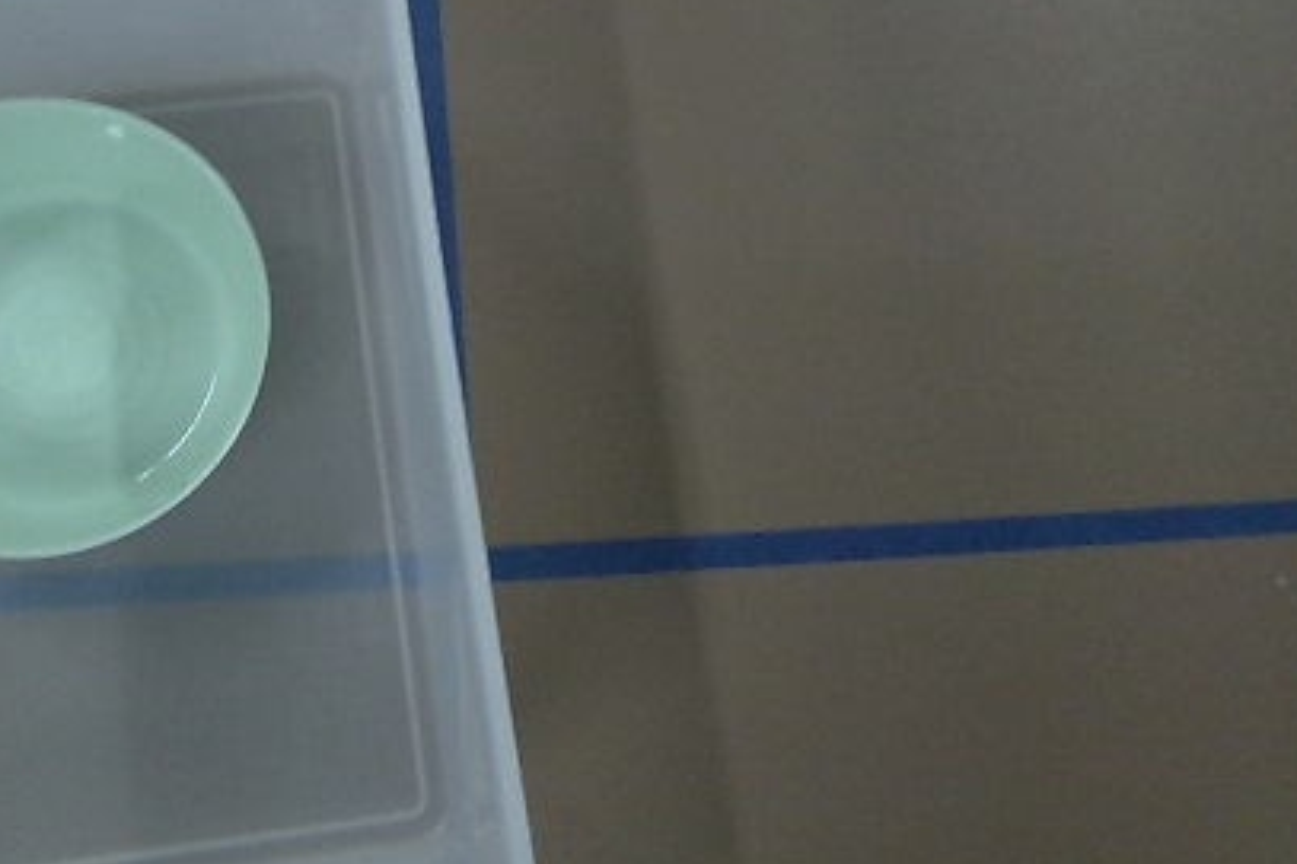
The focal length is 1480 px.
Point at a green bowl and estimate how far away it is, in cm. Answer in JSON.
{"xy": [33, 294], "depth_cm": 42.3}
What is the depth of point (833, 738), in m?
0.412
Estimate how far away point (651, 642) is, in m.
0.414
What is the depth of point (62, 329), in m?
0.421
